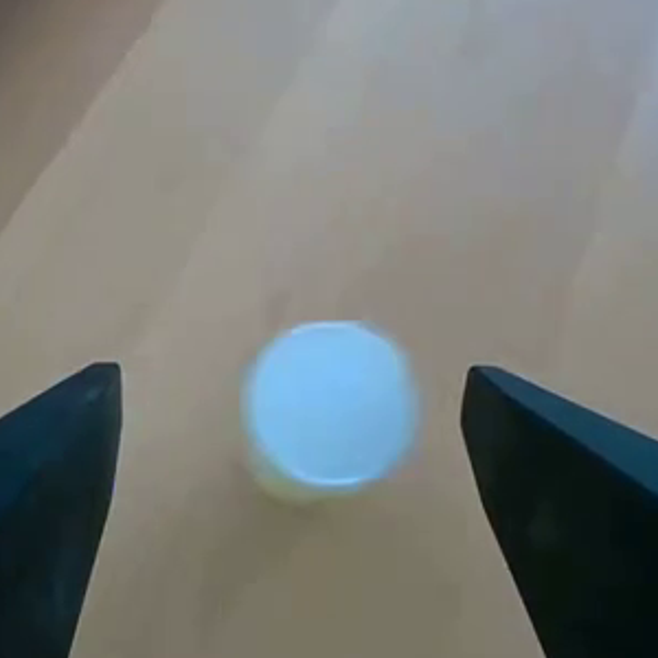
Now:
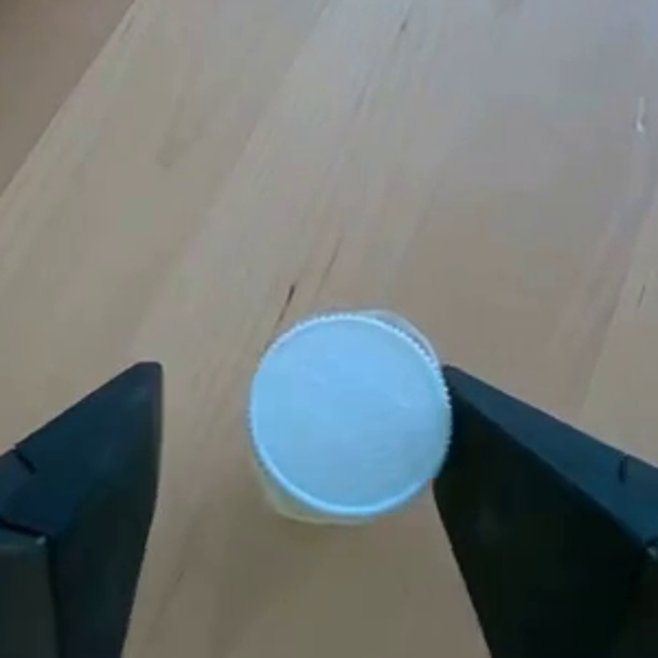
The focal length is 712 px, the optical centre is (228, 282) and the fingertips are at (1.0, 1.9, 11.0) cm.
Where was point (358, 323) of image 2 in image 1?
[345, 325]
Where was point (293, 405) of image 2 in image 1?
[291, 399]
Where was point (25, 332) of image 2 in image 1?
[35, 335]
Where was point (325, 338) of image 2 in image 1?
[312, 342]
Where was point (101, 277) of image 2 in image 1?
[106, 286]
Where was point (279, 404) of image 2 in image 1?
[277, 399]
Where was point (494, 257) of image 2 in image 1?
[465, 267]
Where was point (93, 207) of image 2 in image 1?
[98, 222]
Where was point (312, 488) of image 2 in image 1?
[307, 466]
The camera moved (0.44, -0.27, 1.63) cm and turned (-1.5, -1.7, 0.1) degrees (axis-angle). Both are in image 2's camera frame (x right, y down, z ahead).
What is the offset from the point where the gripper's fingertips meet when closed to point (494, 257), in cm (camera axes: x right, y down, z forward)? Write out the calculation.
In image 1: (465, 267)
Lens distortion: small
Corrected for the turn = (465, 267) rotated by (1.5, 1.7, -0.1) degrees = (489, 248)
Parallax in y = 248 − 257 = -9 px, too small to triangulate
Depth ≈ 16.3 cm
Right of the camera = (x − centre x) × depth ÷ focal length = (494 − 228) × 16.3 ÷ 712 = 6.1 cm
Down from the camera = (y − centre y) × depth ÷ focal length = (257 − 282) × 16.3 ÷ 712 = -0.6 cm
From the fingertips = (right, down, depth) − fingertips = (6.1, -0.6, 16.3) − (1.0, 1.9, 11.0) = (5.1, -2.5, 5.3) cm
Between the fingers? no
